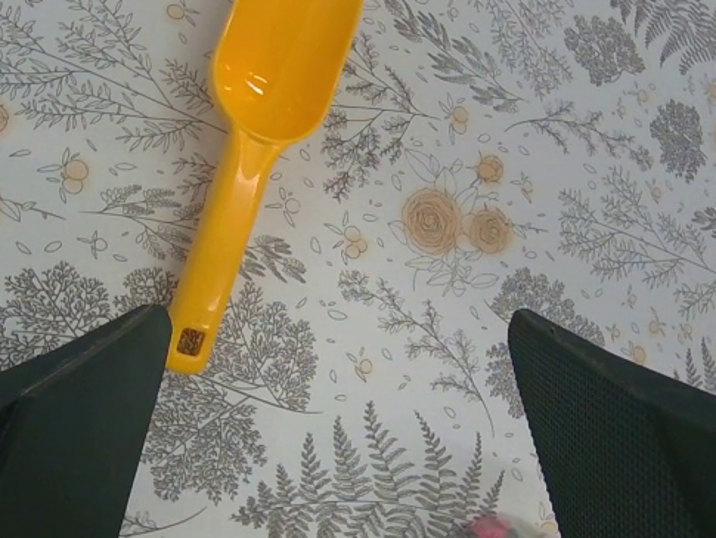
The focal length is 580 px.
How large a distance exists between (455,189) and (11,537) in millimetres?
301

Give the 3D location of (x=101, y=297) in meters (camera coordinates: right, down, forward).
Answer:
(-0.119, 0.013, 0.264)

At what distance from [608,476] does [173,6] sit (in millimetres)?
291

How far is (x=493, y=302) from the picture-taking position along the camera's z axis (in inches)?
13.88

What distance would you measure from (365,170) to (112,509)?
0.239 meters

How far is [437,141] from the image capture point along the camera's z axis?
0.347m

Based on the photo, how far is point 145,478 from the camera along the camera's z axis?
0.265m

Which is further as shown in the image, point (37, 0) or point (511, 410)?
point (511, 410)

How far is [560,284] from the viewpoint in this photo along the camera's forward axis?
0.375 meters

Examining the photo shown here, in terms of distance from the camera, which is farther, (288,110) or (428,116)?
(428,116)

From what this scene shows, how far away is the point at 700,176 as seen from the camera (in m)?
0.440

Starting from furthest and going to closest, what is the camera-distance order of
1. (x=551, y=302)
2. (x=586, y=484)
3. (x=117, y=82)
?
(x=551, y=302) → (x=117, y=82) → (x=586, y=484)

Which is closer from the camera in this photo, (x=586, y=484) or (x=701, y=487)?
(x=701, y=487)

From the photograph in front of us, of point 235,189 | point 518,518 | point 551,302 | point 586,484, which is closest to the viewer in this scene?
point 586,484

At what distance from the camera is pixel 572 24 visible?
15.86 inches

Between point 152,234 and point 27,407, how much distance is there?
7.92 inches

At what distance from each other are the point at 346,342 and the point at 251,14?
0.168m

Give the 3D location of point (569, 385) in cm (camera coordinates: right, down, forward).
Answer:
(4.1, 2.2, 11.3)

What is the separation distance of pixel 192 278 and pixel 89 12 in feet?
0.471

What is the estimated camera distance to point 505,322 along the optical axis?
35.4cm

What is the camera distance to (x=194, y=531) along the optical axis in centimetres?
27.1

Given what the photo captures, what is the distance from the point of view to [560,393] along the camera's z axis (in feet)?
0.385

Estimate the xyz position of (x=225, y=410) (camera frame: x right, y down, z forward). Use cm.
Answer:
(-6.5, 6.9, 28.2)
